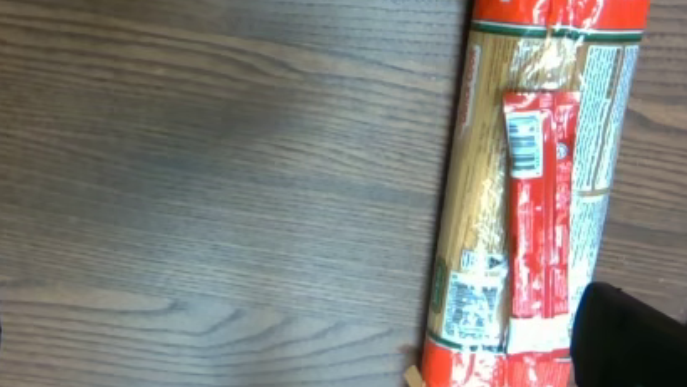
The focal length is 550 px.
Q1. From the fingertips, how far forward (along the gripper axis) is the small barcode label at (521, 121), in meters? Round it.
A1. 0.16 m

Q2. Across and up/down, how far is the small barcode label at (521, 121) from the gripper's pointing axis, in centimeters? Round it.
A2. 12 cm to the right; 4 cm down

